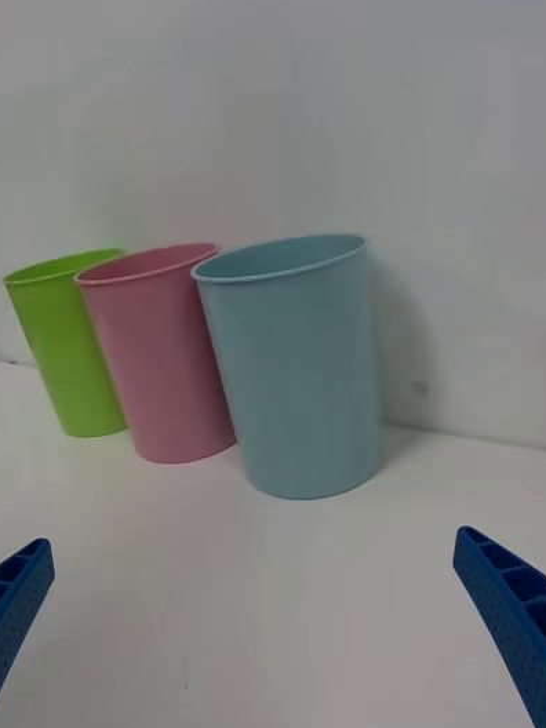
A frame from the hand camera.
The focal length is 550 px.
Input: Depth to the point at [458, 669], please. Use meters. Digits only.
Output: 0.328
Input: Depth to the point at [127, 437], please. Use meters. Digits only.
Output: 0.702
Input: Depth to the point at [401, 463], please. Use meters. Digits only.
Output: 0.548
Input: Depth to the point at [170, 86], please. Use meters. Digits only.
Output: 0.613
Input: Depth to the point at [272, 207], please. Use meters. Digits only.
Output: 0.604
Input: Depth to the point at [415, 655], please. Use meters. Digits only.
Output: 0.342
